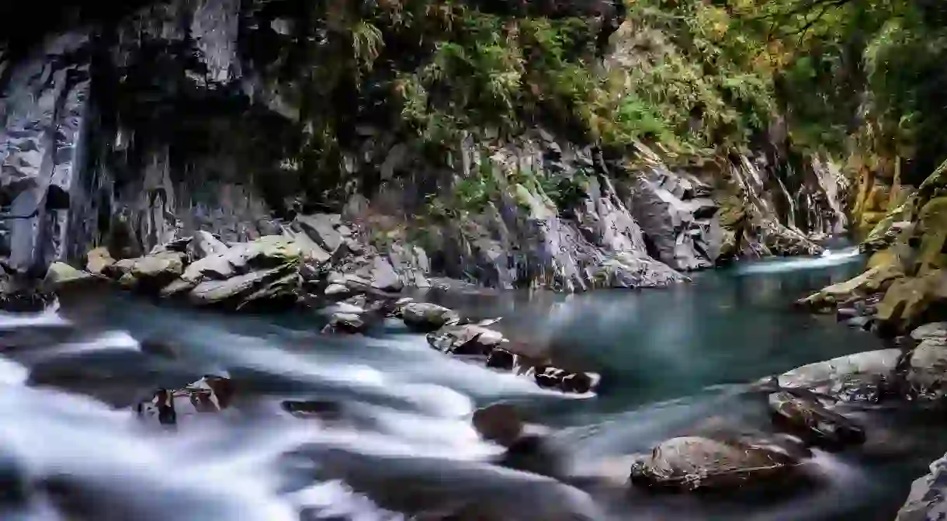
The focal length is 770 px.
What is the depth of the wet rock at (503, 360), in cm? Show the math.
Opposite edges: (488, 356), (516, 362)
Physical size ≈ 32.8 cm
Apparent size = sqrt((516 - 488)^2 + (362 - 356)^2) = 29 px
Distance = focal length * physical size / apparent size = 770 * 32.8 / 29 = 870.9 cm
